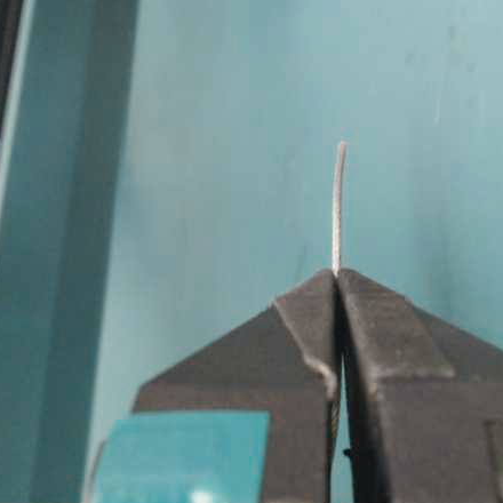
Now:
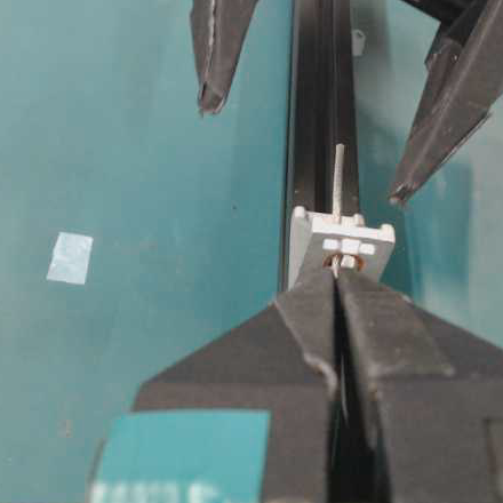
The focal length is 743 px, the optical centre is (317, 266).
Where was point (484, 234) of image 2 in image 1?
[228, 9]
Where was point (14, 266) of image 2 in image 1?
out of view
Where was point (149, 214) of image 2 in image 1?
out of view
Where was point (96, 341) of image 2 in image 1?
out of view
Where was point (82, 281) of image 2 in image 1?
out of view
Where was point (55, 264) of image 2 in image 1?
out of view
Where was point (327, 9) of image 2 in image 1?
out of view
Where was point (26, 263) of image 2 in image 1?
out of view
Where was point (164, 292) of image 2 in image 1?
out of view
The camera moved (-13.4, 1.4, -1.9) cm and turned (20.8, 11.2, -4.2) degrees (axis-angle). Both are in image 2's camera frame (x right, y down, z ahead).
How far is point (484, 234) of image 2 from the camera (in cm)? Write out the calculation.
In image 1: (228, 9)
Lens distortion: small
Corrected for the turn = (228, 9) rotated by (-20.8, -11.2, 4.2) degrees = (93, 273)
Parallax in x = 93 - 484 = -391 px
Pixels from centre = 93 - 317 = -224 px
Depth = (focal length * move right - pixels from centre * move ahead) / parallax = (743 * (-13.4) - (-224) * (-1.9)) / (-391) = (-9956.2 - 425.6) / (-391) = -10381.8 / (-391) = 26.6 cm
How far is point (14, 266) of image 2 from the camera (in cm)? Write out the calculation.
In image 1: out of view, so can't triangulate
Depth: about 21.4 cm
